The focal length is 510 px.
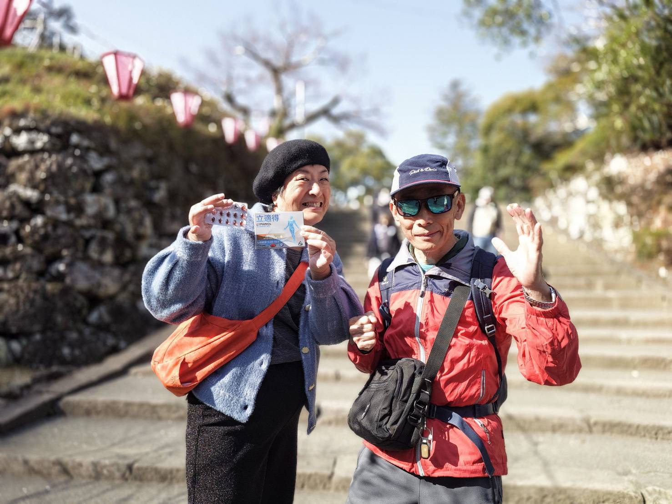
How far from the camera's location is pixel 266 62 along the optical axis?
21.4 meters

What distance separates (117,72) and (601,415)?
5357 mm

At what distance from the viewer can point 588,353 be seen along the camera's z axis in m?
5.18

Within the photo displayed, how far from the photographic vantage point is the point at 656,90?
6.62m

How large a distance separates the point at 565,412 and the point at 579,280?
424 centimetres

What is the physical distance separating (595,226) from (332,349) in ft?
24.6

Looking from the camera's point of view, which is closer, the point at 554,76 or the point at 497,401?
the point at 497,401

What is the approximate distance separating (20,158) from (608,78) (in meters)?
8.30

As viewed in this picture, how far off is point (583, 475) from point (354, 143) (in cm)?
3420

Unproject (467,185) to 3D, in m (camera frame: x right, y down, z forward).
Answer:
(6.01, -3.03, 23.42)

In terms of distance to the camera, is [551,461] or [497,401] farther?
[551,461]

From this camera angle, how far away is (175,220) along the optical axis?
7.16 metres

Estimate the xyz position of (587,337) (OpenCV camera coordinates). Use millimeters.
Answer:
(2793, 947, 5688)

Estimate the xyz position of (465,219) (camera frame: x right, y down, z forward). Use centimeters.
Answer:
(321, -81, 1269)

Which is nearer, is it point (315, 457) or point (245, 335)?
point (245, 335)

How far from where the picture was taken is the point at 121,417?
4.43m

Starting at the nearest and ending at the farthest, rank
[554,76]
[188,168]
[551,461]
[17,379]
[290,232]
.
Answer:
1. [290,232]
2. [551,461]
3. [17,379]
4. [188,168]
5. [554,76]

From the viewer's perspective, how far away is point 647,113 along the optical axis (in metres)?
7.35

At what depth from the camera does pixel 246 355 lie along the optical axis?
1.75 m

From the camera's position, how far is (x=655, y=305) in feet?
22.2

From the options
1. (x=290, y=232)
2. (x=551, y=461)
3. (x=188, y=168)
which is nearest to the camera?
(x=290, y=232)

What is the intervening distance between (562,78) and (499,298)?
829 inches

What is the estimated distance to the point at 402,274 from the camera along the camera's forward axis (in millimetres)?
1817
